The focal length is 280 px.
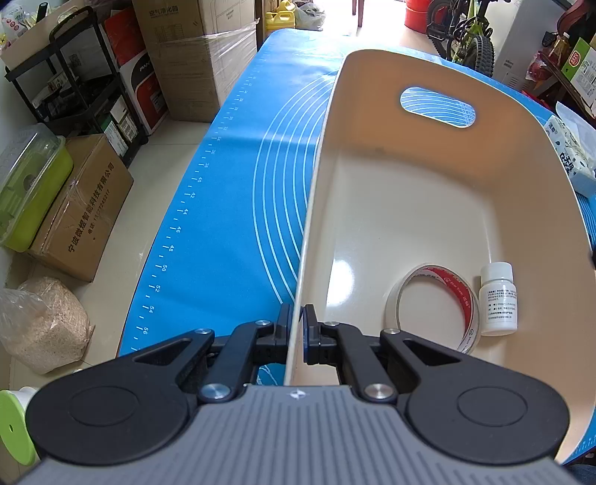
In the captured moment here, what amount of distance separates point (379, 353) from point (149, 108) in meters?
1.136

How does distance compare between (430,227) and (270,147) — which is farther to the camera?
(270,147)

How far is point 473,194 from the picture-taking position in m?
0.270

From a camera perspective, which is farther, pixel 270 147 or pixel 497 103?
pixel 270 147

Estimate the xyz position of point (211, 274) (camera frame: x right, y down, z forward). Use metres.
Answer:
(-0.075, 0.026, 0.230)

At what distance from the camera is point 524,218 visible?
7.84 inches

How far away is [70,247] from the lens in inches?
22.62

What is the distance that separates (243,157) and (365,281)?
0.588 ft

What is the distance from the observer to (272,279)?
0.229m

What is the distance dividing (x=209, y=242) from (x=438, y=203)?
23.2 centimetres

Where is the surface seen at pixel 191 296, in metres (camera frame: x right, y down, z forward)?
(-0.091, 0.045, 0.221)

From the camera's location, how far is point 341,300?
22.0 centimetres

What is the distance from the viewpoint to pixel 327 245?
0.239 metres

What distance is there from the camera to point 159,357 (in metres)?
0.070

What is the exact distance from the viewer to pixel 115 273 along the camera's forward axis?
2.283 ft

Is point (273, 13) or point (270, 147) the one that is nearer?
point (270, 147)

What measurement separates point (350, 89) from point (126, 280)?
0.757 metres
